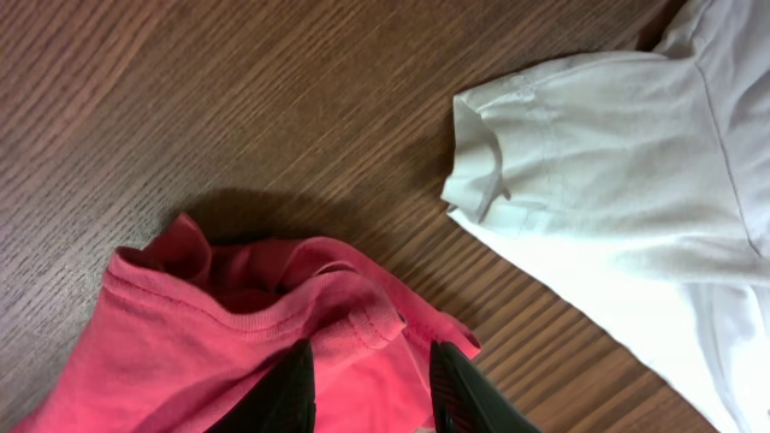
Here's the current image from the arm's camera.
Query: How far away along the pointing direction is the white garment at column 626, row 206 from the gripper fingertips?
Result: 6.5 centimetres.
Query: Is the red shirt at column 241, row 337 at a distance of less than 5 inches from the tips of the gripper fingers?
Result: Yes.
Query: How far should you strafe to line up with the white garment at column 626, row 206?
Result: Right by 9.3 centimetres.
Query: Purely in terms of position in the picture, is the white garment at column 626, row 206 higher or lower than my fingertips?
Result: Higher.
